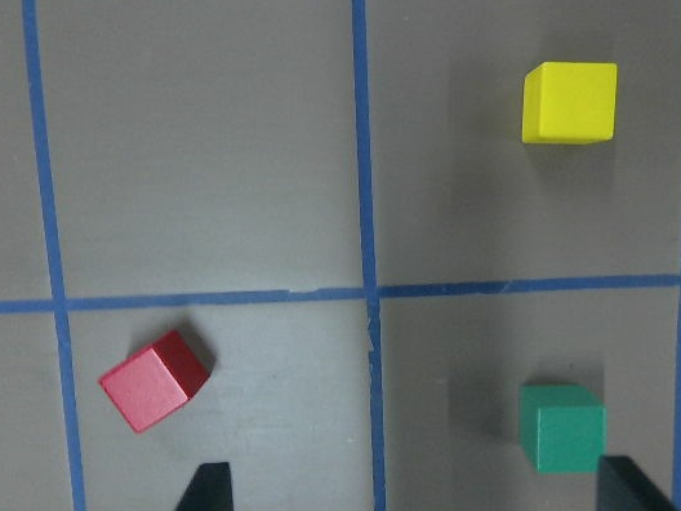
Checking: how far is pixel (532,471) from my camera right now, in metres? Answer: About 0.489 metres.
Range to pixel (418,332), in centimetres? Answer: About 47.3 centimetres.
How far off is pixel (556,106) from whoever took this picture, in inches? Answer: About 15.6 inches.
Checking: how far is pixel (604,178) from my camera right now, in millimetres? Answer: About 446 millimetres.
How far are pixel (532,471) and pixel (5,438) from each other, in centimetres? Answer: About 43.6 centimetres.
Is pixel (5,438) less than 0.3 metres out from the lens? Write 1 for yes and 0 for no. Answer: 0
